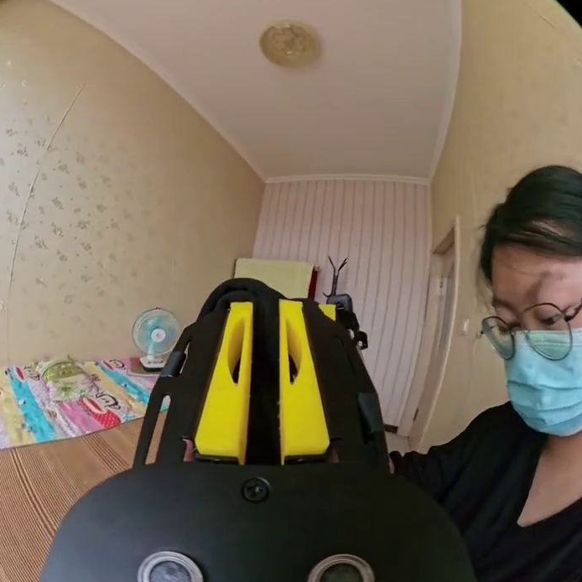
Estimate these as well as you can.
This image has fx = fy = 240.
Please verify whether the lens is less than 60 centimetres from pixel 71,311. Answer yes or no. no
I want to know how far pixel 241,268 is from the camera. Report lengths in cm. The estimated depth of pixel 241,268 from the camera is 318 centimetres.
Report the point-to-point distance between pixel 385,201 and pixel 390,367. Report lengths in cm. The estimated distance from pixel 390,367 to pixel 385,201 is 229 centimetres.
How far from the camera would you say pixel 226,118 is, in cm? Pixel 226,118 lies at roughly 236 centimetres from the camera.
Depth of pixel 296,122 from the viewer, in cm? Pixel 296,122 is at a depth of 240 centimetres.
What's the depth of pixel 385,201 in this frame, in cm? The camera's distance to pixel 385,201 comes out to 317 centimetres.
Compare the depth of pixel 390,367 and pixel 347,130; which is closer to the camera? The nearer to the camera, of pixel 390,367 and pixel 347,130, is pixel 347,130.
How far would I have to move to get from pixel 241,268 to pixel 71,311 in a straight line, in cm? Straight-line distance, pixel 241,268 to pixel 71,311: 216 centimetres.
